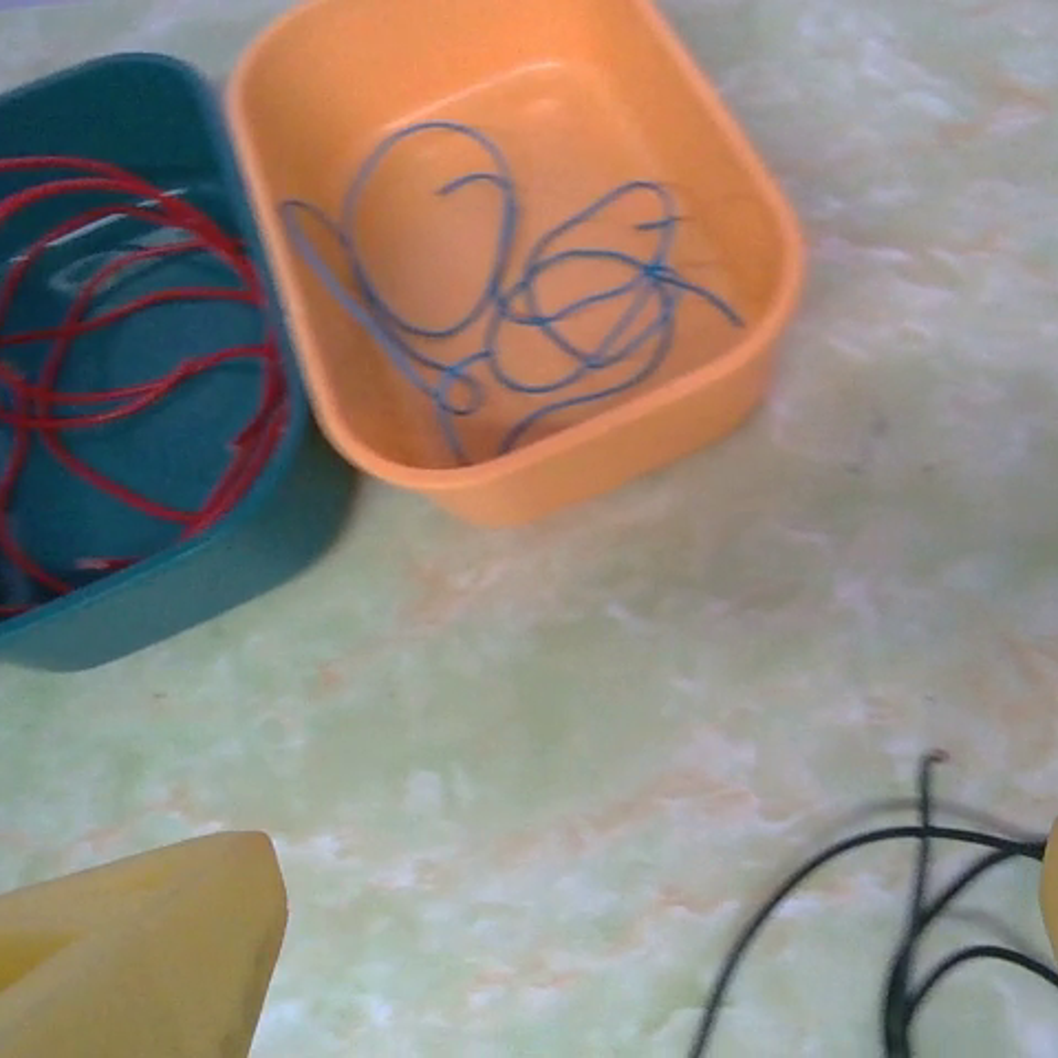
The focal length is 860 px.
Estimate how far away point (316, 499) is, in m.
0.294
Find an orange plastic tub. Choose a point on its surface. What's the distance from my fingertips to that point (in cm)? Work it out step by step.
Where the fingertips would meet: pixel (661, 866), depth ≈ 9.3 cm
Orange plastic tub: pixel (591, 100), depth ≈ 38.5 cm
Forward = object depth - fingertip depth = 38.5 - 9.3 = 29.2 cm
Right of the fingertips ≈ -2.6 cm
Down from the fingertips ≈ -23.1 cm
Straight-line distance = √(forward² + right² + down²) = √(29.2² + (-2.6)² + (-23.1)²) = 37.3 cm
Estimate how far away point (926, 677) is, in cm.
27.7
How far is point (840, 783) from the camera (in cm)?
26.9
